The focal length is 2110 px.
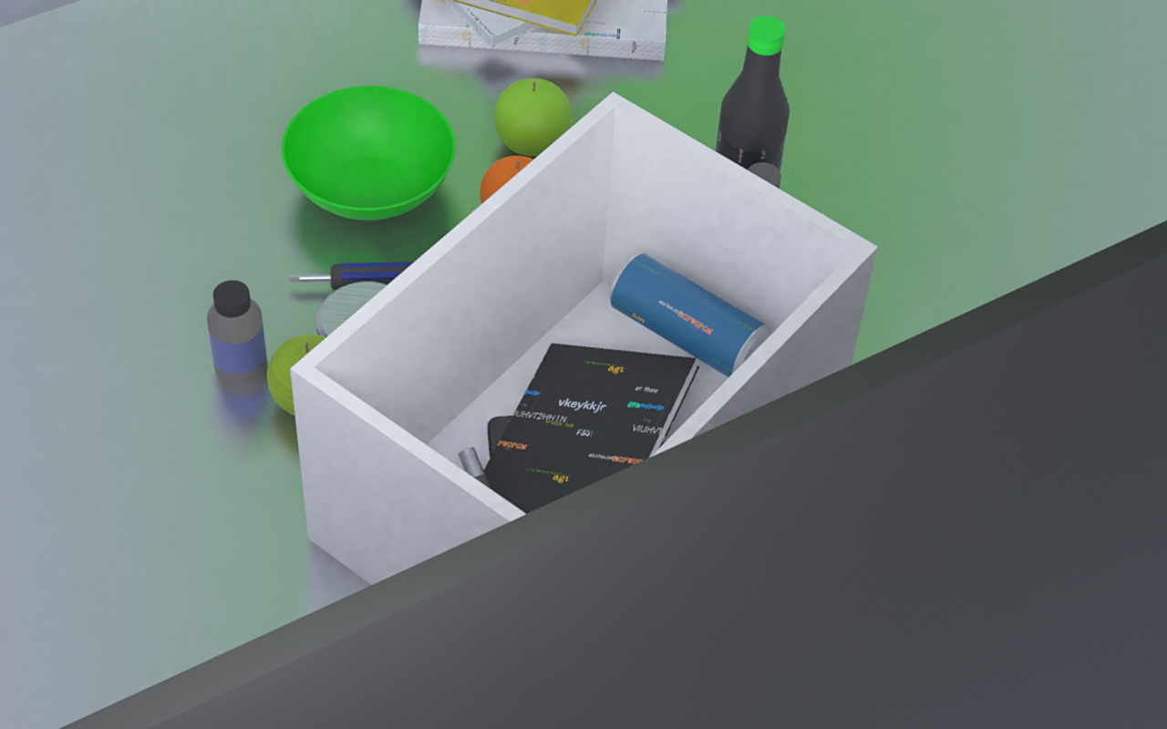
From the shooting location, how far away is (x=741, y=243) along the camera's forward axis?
5.639 feet

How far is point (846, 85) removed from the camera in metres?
2.059

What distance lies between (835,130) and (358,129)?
45.3 cm

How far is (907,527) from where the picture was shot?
1279 mm

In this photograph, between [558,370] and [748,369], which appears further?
[558,370]

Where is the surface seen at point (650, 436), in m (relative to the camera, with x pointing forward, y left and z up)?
(1.698, -0.054, -0.058)

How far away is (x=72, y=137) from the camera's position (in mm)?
1972

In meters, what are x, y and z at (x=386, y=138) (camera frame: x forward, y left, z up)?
(1.971, 0.184, 0.211)

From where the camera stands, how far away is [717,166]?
167.7cm

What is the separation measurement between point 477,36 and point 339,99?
17.6cm

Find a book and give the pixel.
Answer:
(586,421)

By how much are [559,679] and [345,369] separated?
0.465 meters

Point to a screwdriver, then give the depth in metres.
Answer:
[356,273], 1.849 metres

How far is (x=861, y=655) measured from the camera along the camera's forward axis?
1.388m

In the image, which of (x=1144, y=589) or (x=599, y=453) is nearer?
(x=1144, y=589)

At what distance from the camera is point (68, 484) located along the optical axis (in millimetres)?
1727

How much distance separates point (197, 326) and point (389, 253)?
18.5 centimetres

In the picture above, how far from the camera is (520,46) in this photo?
206.4cm

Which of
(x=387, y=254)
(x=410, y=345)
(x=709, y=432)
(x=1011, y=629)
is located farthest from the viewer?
(x=387, y=254)
